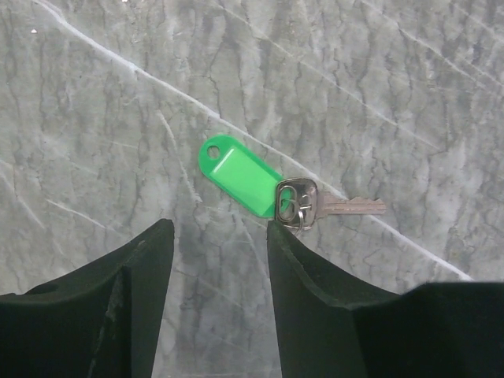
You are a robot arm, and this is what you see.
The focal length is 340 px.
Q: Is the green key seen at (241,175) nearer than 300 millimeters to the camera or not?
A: yes
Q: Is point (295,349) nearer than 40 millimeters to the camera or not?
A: no
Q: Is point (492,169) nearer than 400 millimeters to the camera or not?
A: yes
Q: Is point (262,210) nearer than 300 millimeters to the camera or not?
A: yes
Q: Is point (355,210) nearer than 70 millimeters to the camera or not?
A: no
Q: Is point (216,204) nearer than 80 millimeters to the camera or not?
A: no
